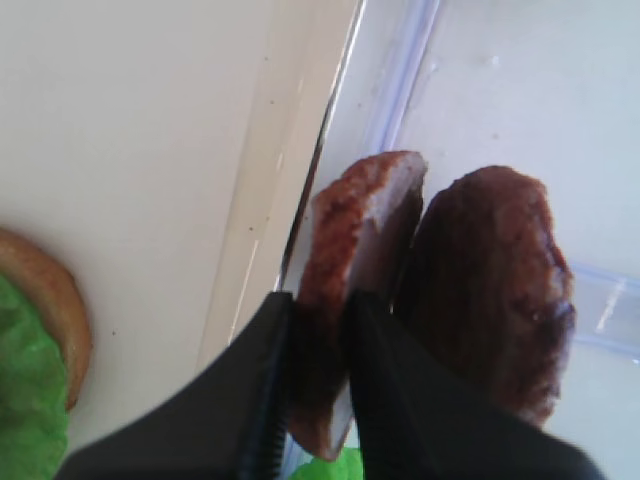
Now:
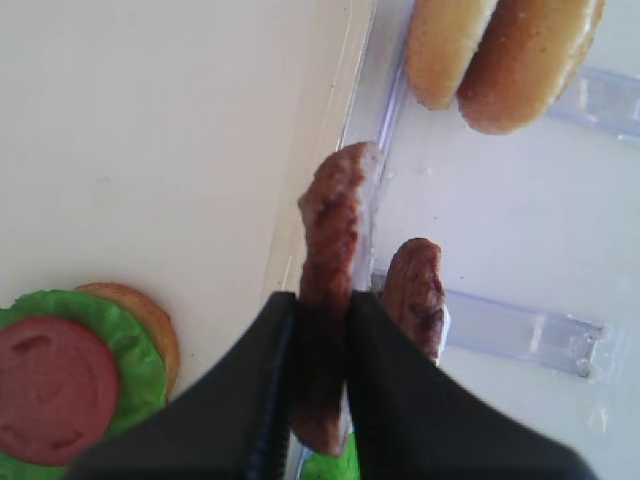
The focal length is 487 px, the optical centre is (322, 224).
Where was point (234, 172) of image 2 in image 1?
[177, 42]
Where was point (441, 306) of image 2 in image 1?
[571, 299]
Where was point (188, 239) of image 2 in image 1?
[100, 154]
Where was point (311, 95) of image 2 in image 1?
out of view
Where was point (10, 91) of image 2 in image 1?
out of view
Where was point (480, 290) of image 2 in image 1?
hidden
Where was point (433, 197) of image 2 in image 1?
[498, 103]
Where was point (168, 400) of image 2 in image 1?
[75, 401]
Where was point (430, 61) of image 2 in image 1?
out of view
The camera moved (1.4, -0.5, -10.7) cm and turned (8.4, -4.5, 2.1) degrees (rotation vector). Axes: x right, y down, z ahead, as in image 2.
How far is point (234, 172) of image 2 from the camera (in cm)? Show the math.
Match in image 1: (177, 42)
Lens distortion: small
Corrected for the turn = (177, 42) rotated by (-8.4, 4.5, -2.1) degrees = (218, 127)
Shift in y = 127 - 172 = -45 px
Pixels from centre = 127 - 224 = -97 px
Depth = (focal length * move down - pixels from centre * move ahead) / shift = (487 * (-0.5) - (-97) * (-10.7)) / (-45) = (-243.5 - 1037.9) / (-45) = -1281.4 / (-45) = 28.5 cm
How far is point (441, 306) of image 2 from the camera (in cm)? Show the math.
Match in image 1: (571, 299)
Lens distortion: small
Corrected for the turn = (571, 299) rotated by (-8.4, 4.5, -2.1) degrees = (635, 369)
Shift in x = 635 - 441 = 194 px
Pixels from centre = 635 - 322 = 313 px
Depth = (focal length * move right - pixels from centre * move ahead) / shift = (487 * 1.4 - 313 * (-10.7)) / 194 = (681.8 - (-3349.1)) / 194 = 4030.9 / 194 = 20.8 cm
